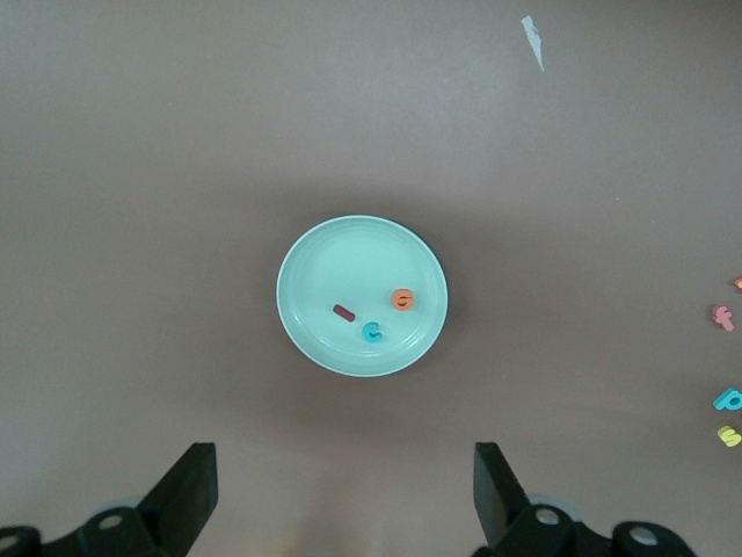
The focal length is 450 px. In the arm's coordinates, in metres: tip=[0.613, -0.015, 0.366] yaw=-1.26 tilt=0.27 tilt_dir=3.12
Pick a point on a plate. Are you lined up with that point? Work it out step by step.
Plate: at (351, 261)
Going straight down, the gripper lands at: (392, 231)
Gap right in the image ≈ -0.049 m
Gap up in the image ≈ -0.038 m
Image right, in the arm's axes = (cos(yaw), sin(yaw)) = (cos(-1.26), sin(-1.26)) = (0.306, -0.952)
Image up, in the arm's axes = (-sin(yaw), cos(yaw)) = (0.952, 0.306)
Move = gap right × image right + gap up × image up = -0.049 × (0.306, -0.952) + (-0.038) × (0.952, 0.306) = (-0.051, 0.035) m
Target = tip + move = (0.613, -0.015) + (-0.051, 0.035) = (0.562, 0.020) m
Length of the move = √((-0.051)² + 0.035²) = 0.062 m
Lined up (within 0.02 m)? 0.062 ≥ 0.02, so no
